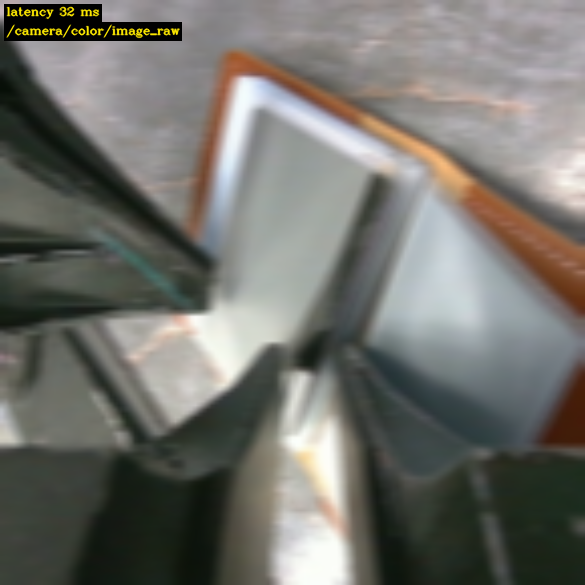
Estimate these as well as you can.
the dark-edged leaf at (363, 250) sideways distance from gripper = 13 millimeters right
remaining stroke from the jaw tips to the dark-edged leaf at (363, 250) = 10 millimeters
